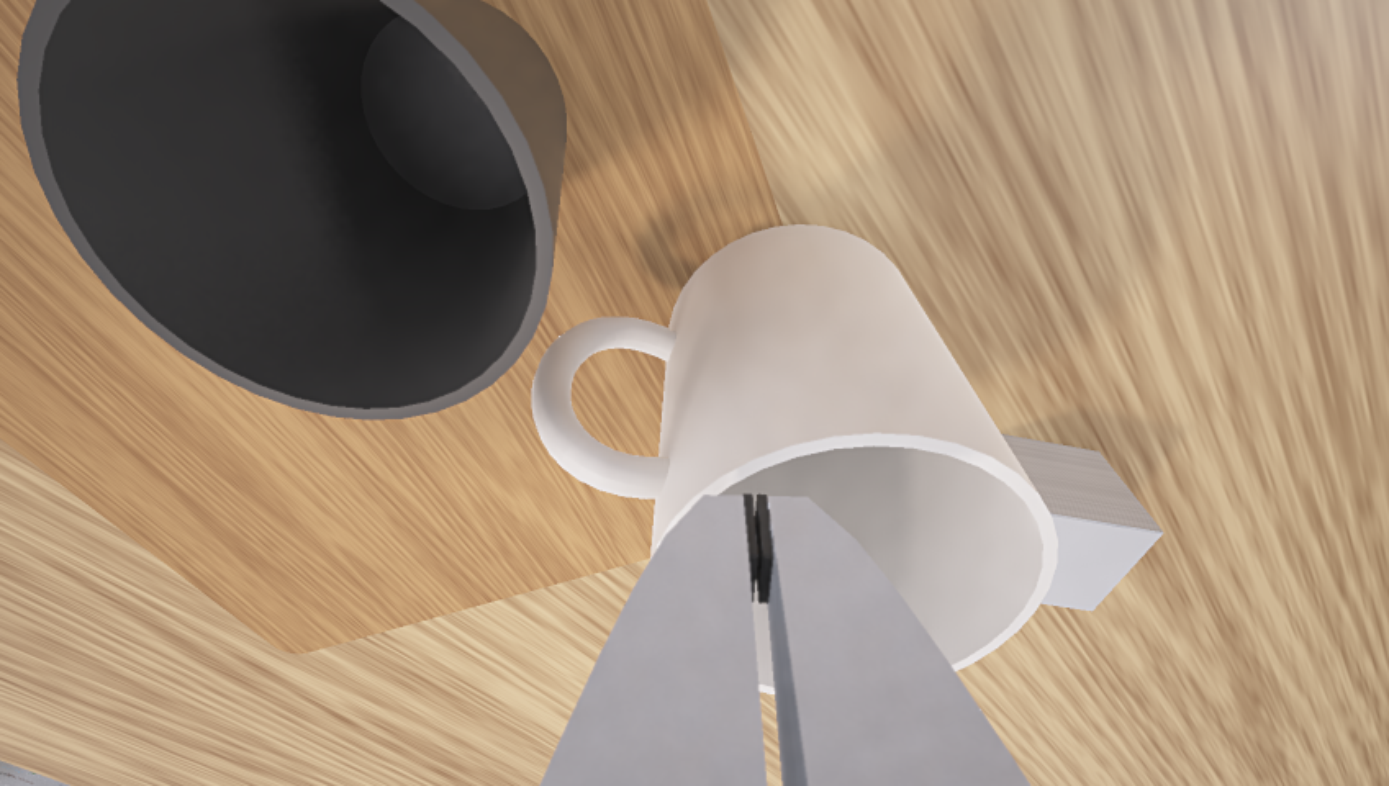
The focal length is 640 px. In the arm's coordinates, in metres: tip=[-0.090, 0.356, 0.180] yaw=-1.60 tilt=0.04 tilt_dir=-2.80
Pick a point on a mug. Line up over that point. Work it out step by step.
Mug: pixel (813, 382)
Where the gripper would land: (728, 262)
Error right in the picture ~ 0.015 m
Error up in the picture ~ 0.011 m, ignoring height (the point only appears below the landing spot because of the viewpoint)
Picture right, in the arm's axes = (cos(yaw), sin(yaw)) = (cos(-1.60), sin(-1.60)) = (-0.029, -1.000)
Picture up, in the arm's axes = (-sin(yaw), cos(yaw)) = (1.000, -0.029)
Move = error right * picture right + error up * picture up = 0.015 * (-0.029, -1.000) + 0.011 * (1.000, -0.029) = (0.011, -0.015) m
Target = tip + move = (-0.090, 0.356) + (0.011, -0.015) = (-0.079, 0.341) m
Distance to move = sqrt(0.011**2 + (-0.015)**2) = 0.019 m
Lined up before the move (within 0.02 m)? 0.019 < 0.02, so yes
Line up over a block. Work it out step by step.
Block: pixel (1086, 519)
Where the gripper would land: (728, 262)
Error right in the picture ~ 0.127 m
Error up in the picture ~ -0.076 m
Picture right, in the arm's axes = (cos(yaw), sin(yaw)) = (cos(-1.60), sin(-1.60)) = (-0.029, -1.000)
Picture up, in the arm's axes = (-sin(yaw), cos(yaw)) = (1.000, -0.029)
Move = error right * picture right + error up * picture up = 0.127 * (-0.029, -1.000) + (-0.076) * (1.000, -0.029) = (-0.080, -0.125) m
Target = tip + move = (-0.090, 0.356) + (-0.080, -0.125) = (-0.170, 0.231) m
Distance to move = sqrt((-0.080)**2 + (-0.125)**2) = 0.148 m
Lined up before the move (within 0.02 m)? 0.148 >= 0.02, so no
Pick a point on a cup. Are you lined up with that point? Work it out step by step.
Cup: pixel (307, 185)
Where the gripper would land: (728, 262)
Error right in the picture ~ -0.111 m
Error up in the picture ~ 0.035 m
Picture right, in the arm's axes = (cos(yaw), sin(yaw)) = (cos(-1.60), sin(-1.60)) = (-0.029, -1.000)
Picture up, in the arm's axes = (-sin(yaw), cos(yaw)) = (1.000, -0.029)
Move = error right * picture right + error up * picture up = -0.111 * (-0.029, -1.000) + 0.035 * (1.000, -0.029) = (0.038, 0.110) m
Target = tip + move = (-0.090, 0.356) + (0.038, 0.110) = (-0.052, 0.466) m
Distance to move = sqrt(0.038**2 + 0.110**2) = 0.116 m
Lined up (within 0.02 m)? 0.116 >= 0.02, so no
